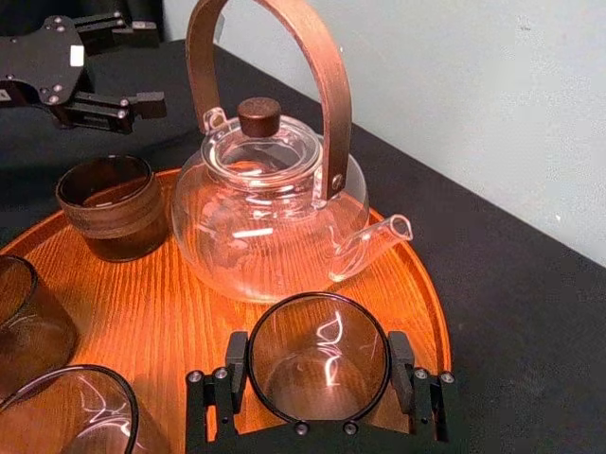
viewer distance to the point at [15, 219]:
13.4 inches.
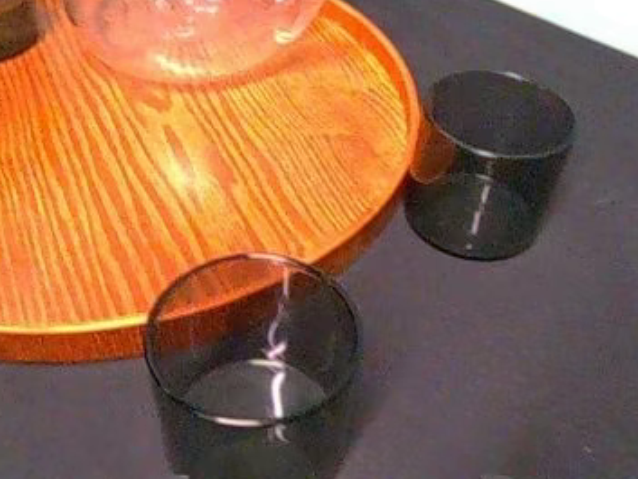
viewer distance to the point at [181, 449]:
8.2 inches.
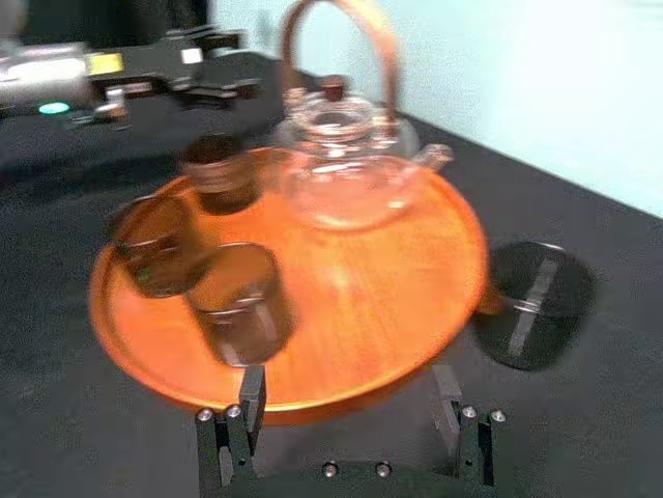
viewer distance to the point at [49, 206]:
18.1 inches.
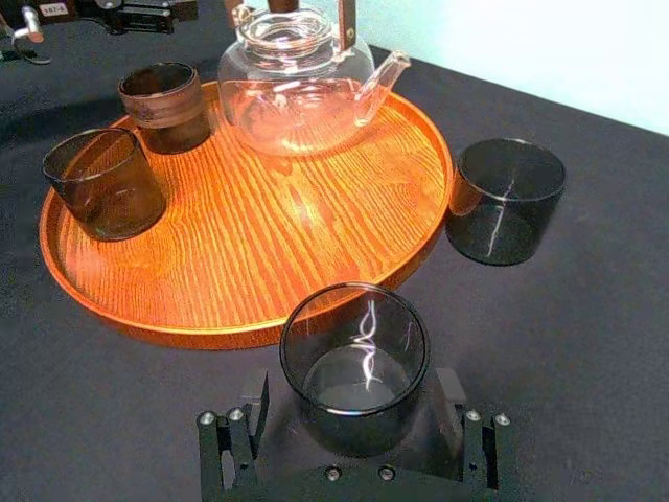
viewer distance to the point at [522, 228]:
9.8 inches.
